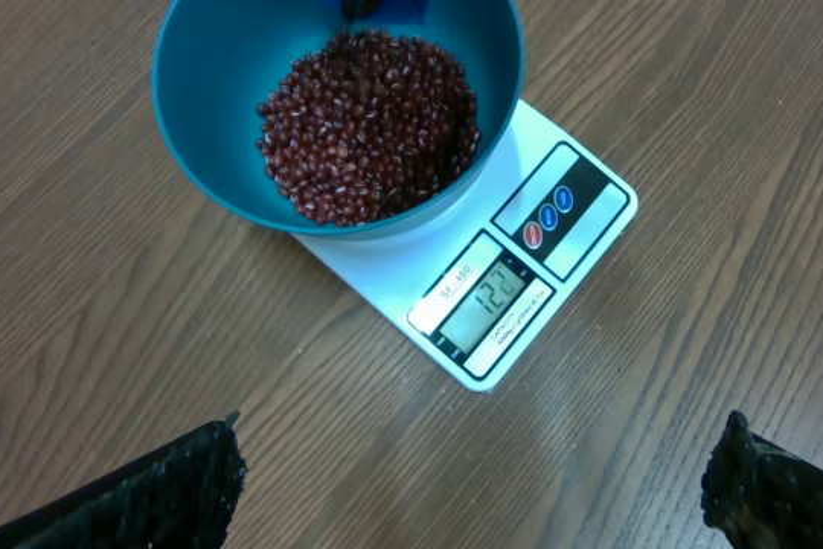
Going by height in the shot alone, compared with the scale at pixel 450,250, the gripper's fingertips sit lower.
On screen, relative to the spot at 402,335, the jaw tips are lower.
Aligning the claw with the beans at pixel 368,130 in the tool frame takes 2.4 inches to the left and 1.0 inches up.
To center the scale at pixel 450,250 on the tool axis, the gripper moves 0.7 inches to the left and 1.6 inches down.
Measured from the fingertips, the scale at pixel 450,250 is 7.7 inches away.
